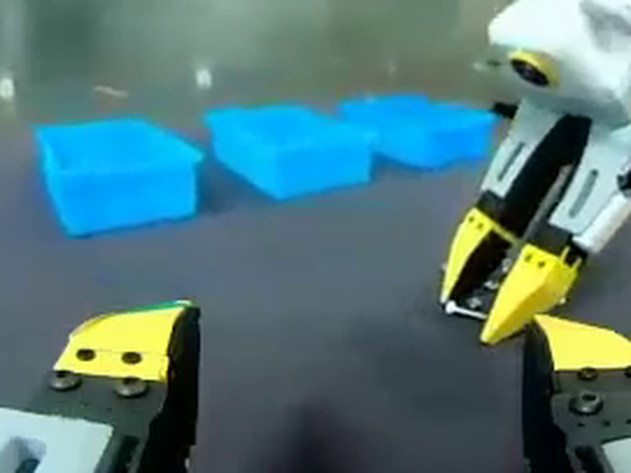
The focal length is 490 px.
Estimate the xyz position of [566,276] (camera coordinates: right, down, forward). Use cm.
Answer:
(11.8, 2.4, 21.7)

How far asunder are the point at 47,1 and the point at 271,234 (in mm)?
454

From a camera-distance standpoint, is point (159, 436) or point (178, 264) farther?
point (178, 264)

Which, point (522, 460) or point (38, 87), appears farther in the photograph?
point (38, 87)

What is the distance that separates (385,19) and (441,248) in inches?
24.58

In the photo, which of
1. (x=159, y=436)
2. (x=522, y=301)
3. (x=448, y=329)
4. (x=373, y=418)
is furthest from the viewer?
(x=448, y=329)

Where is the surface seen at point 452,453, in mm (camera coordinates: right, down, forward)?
(49, 87, 176)

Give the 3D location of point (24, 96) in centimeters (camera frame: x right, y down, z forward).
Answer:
(-39.2, -15.7, 55.8)

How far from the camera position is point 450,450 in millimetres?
177

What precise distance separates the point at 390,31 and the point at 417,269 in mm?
659

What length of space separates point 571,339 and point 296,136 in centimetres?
48.7

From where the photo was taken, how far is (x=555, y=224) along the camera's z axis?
218mm

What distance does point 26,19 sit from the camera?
1.696ft

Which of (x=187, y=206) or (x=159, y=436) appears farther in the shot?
(x=187, y=206)

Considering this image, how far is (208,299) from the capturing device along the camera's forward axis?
281 millimetres

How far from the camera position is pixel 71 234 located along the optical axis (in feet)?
1.10

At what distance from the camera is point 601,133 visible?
20.9cm

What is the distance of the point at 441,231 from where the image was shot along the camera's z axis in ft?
1.23

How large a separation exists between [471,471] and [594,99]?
0.17 meters

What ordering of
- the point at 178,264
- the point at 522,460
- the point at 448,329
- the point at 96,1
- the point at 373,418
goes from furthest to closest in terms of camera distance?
the point at 96,1 > the point at 178,264 > the point at 448,329 > the point at 373,418 > the point at 522,460

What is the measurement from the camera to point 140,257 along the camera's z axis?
0.32 m

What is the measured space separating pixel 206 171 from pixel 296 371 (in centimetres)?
32.2

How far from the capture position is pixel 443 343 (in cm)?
24.4
